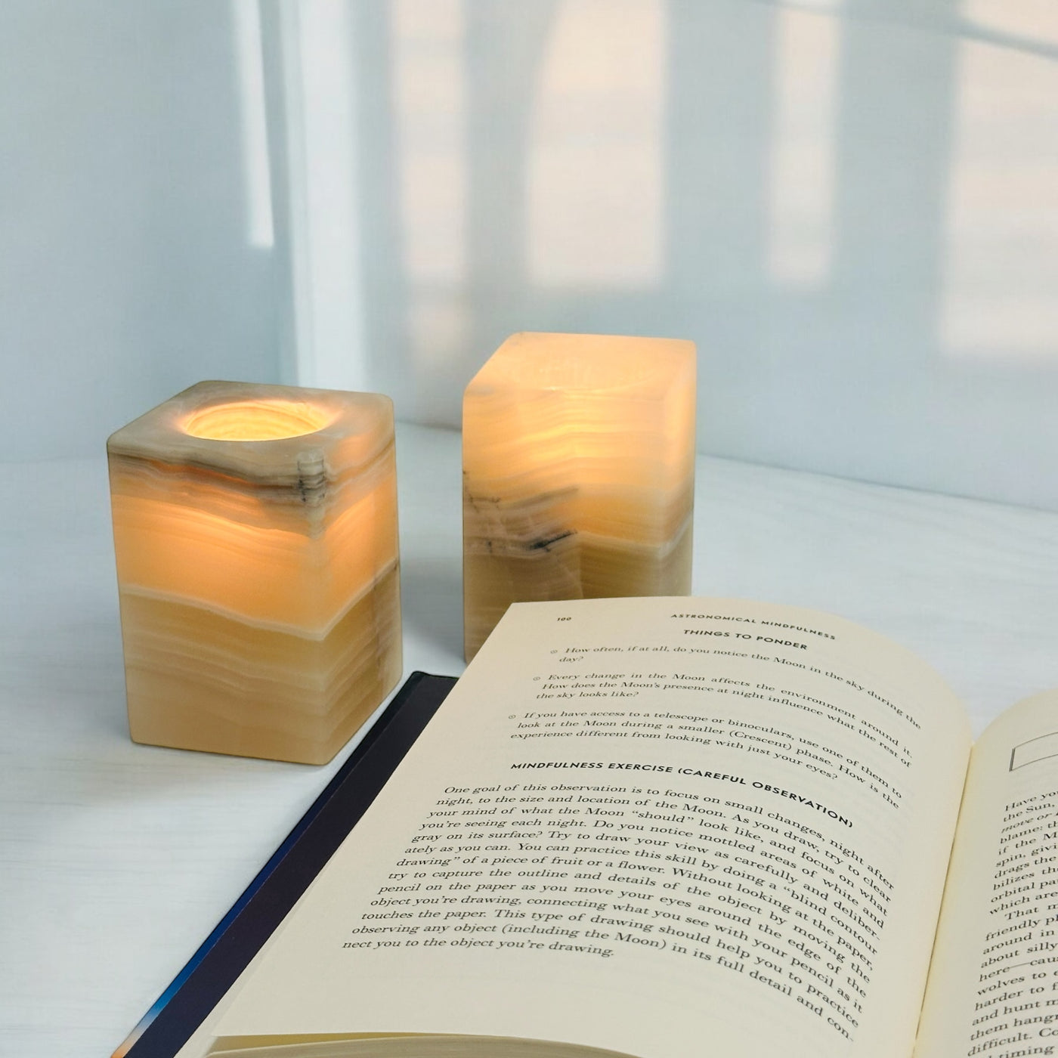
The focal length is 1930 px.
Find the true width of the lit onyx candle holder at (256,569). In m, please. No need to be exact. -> 0.08 metres.
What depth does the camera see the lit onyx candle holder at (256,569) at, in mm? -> 568 millimetres.
